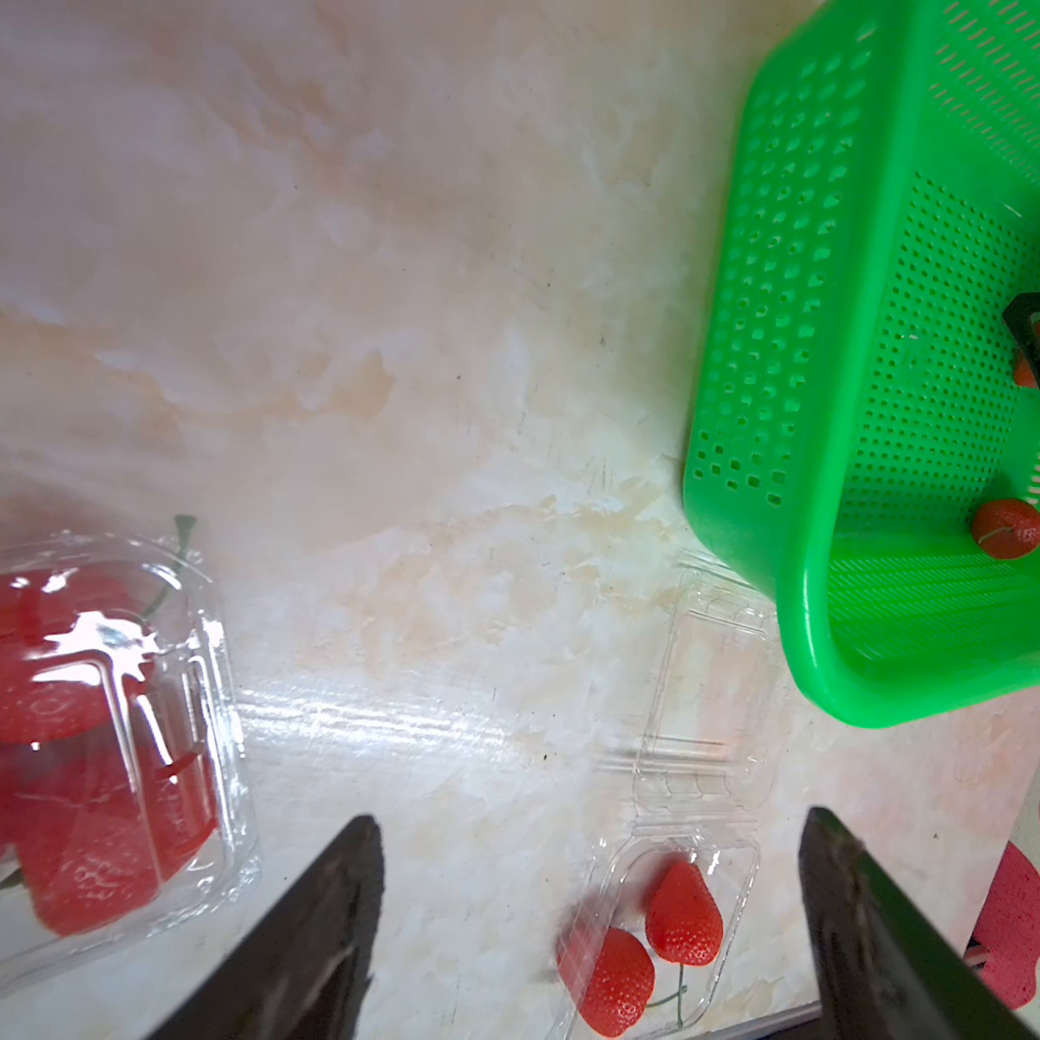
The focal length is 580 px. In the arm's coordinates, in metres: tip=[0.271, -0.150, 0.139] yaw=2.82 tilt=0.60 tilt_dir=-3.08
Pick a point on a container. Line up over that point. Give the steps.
Container: pixel (984, 149)
Going straight down, the gripper lands at: (382, 584)
Offset right in the picture ≈ 0.295 m
Offset up in the picture ≈ 0.162 m
Picture right, in the arm's axes = (cos(yaw), sin(yaw)) = (cos(2.82), sin(2.82)) = (-0.949, 0.316)
Picture up, in the arm's axes = (-sin(yaw), cos(yaw)) = (-0.316, -0.949)
Move = offset right × picture right + offset up × picture up = 0.295 × (-0.949, 0.316) + 0.162 × (-0.316, -0.949) = (-0.331, -0.061) m
Goal = tip + move = (0.271, -0.150) + (-0.331, -0.061) = (-0.060, -0.211) m
Distance to move = √((-0.331)² + (-0.061)²) = 0.337 m
Lined up to begin with (within 0.02 m)? 0.337 ≥ 0.02, so no
